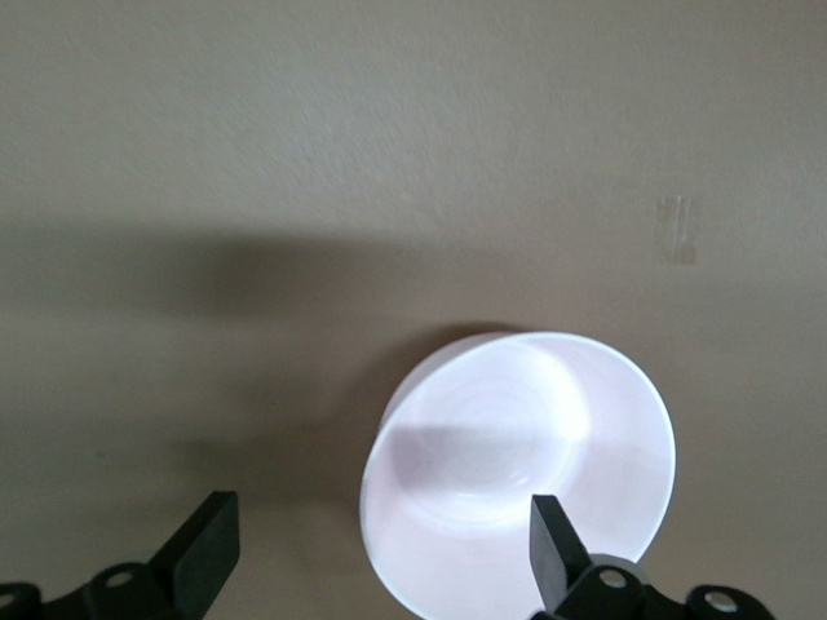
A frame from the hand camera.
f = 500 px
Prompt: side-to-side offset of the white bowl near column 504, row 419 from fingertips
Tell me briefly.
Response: Something like 1.9 inches to the right.

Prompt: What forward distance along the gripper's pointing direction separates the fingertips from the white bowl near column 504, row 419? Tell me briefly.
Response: The white bowl near column 504, row 419: 2.4 inches.

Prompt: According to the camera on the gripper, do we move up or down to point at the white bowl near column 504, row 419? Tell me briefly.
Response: Up from the camera's view.

